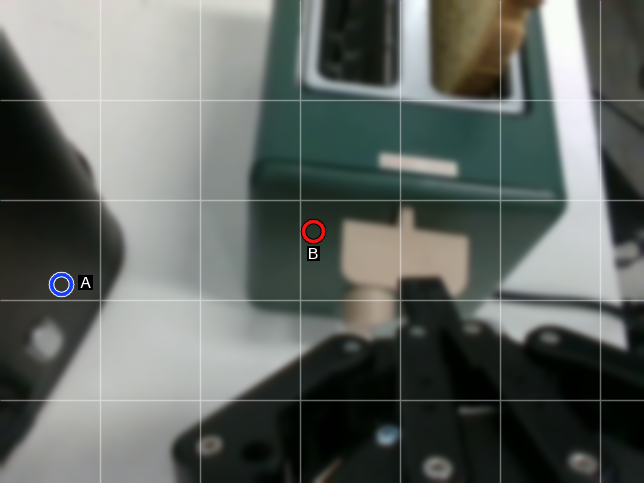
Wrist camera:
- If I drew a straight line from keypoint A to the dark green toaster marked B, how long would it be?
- 137 mm
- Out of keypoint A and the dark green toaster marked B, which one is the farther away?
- Keypoint A
